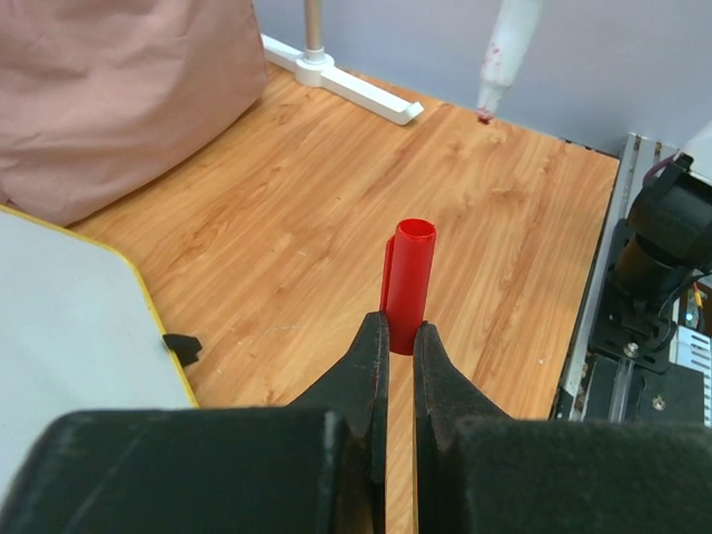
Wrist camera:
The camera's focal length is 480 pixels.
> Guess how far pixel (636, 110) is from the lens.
64.2cm
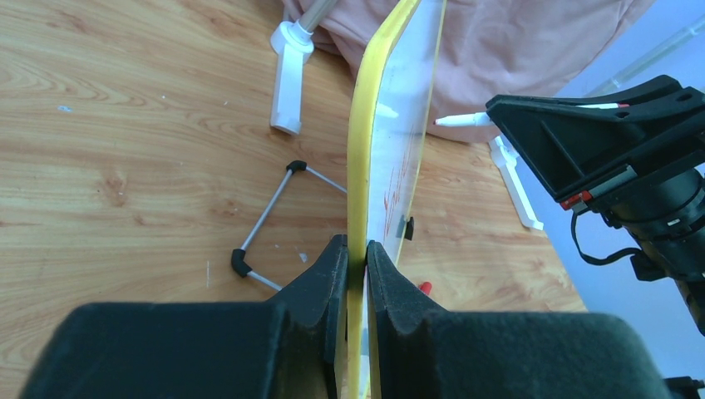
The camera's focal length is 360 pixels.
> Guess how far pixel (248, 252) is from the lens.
31.9cm
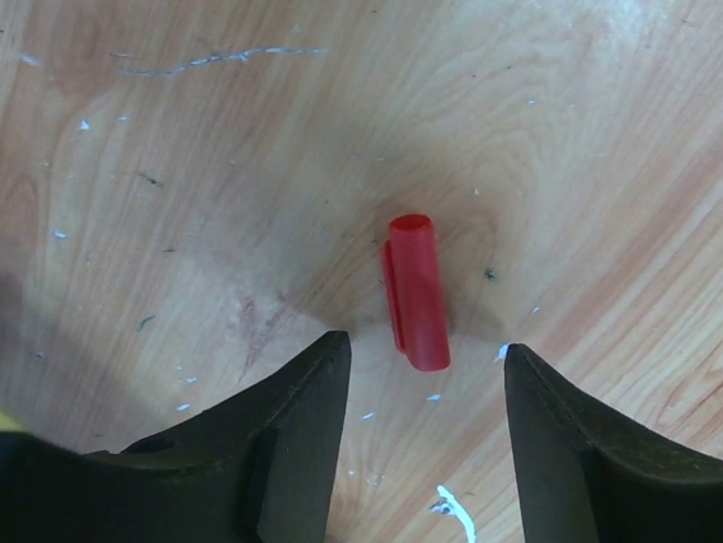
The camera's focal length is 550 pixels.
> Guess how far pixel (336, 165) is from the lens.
13.2cm
